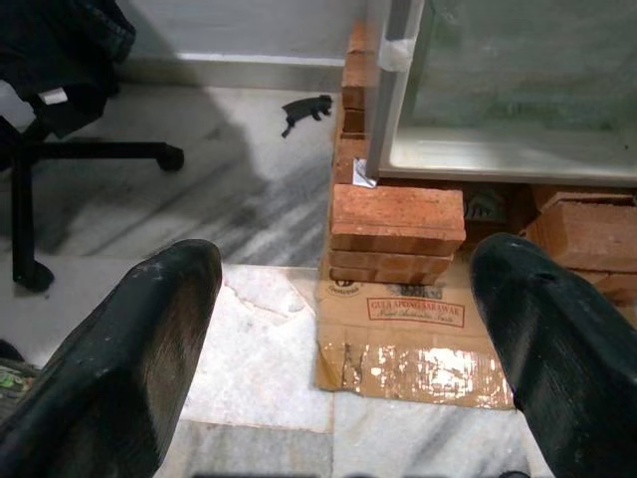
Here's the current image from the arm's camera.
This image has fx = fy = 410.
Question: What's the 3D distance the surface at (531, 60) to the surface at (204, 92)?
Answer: 738 millimetres

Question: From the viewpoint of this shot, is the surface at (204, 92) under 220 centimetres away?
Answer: Yep

